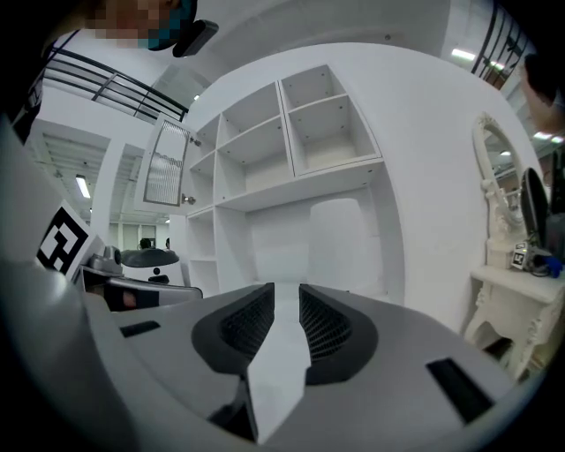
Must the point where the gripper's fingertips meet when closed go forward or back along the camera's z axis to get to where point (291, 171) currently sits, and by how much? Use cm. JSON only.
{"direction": "forward", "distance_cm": 34.2}

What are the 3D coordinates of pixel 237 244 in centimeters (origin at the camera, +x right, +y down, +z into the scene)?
(-25.2, 12.2, 69.4)

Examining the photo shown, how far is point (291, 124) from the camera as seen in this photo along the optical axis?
1.579 ft

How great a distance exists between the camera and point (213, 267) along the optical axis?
0.784 m

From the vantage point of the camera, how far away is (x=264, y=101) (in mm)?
636

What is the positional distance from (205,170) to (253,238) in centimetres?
57.3

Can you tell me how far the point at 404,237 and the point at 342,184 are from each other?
30.6 centimetres

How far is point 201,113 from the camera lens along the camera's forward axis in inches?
52.47

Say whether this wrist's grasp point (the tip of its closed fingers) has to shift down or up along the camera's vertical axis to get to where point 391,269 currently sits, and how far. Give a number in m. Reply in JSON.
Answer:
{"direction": "down", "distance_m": 0.128}

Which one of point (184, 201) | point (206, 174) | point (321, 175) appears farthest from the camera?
point (206, 174)

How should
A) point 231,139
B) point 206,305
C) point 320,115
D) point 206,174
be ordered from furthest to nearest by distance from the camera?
point 206,174 → point 231,139 → point 320,115 → point 206,305

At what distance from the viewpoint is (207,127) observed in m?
0.752

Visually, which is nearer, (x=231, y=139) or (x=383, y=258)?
(x=383, y=258)

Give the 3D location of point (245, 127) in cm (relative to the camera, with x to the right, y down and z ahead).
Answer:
(-27.9, -69.0, 82.4)

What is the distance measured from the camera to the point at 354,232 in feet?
0.789

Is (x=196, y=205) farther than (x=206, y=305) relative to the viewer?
Yes

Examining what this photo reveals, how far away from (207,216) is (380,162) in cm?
82.7

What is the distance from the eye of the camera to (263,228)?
0.771 metres

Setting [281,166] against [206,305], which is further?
[281,166]

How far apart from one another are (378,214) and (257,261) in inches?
27.13

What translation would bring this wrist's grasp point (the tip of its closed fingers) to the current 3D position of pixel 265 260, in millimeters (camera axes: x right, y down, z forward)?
(-104, 171, 647)

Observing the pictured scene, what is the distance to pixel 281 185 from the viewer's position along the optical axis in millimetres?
471

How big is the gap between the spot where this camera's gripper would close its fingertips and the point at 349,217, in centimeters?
20.2

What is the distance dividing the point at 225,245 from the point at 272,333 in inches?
17.08

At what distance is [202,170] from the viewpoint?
786 millimetres

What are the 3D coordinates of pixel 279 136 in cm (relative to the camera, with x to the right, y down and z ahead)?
(-2.5, -44.2, 61.1)

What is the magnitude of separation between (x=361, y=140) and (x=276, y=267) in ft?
2.390
